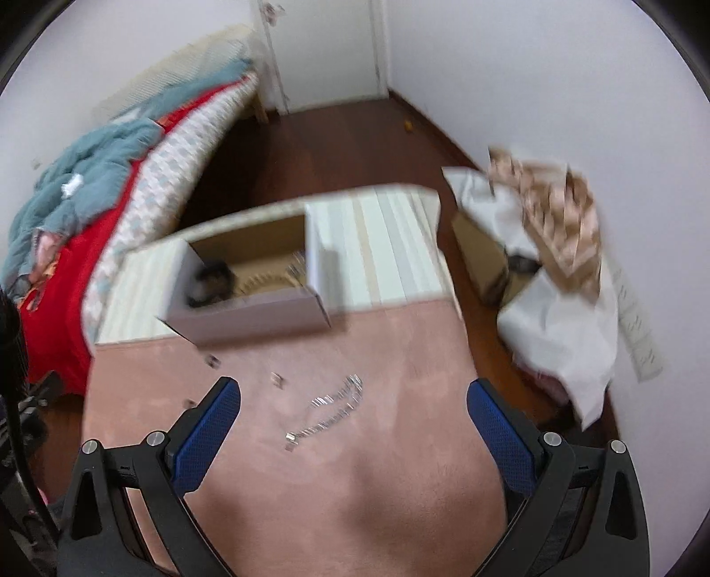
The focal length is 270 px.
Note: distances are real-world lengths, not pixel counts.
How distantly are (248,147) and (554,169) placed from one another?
1.75m

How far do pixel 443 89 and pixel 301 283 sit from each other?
139.5 centimetres

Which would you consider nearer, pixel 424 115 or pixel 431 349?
pixel 431 349

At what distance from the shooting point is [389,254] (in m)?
0.34

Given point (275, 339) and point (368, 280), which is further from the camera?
point (368, 280)

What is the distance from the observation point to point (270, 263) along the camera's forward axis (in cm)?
35.6

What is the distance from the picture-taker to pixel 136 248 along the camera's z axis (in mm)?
444

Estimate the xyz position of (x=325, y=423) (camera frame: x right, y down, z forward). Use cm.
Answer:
(-2.6, 11.8, 24.6)

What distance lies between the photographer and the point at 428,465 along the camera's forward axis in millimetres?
213

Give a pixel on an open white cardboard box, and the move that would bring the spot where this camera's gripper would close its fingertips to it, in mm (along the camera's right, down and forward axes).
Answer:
(249,318), offset (-106, -20, 134)

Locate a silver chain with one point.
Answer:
(323, 424)

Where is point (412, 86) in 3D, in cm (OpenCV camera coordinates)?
(40.0, -145.1, 139.7)

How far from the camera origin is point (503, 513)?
0.578 feet

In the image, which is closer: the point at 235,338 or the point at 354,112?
the point at 235,338

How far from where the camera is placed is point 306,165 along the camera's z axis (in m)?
1.29

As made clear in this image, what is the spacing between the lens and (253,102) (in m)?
1.62

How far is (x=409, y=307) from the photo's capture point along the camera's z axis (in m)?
0.30

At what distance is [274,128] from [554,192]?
1904 mm

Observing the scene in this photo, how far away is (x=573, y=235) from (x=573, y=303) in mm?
166
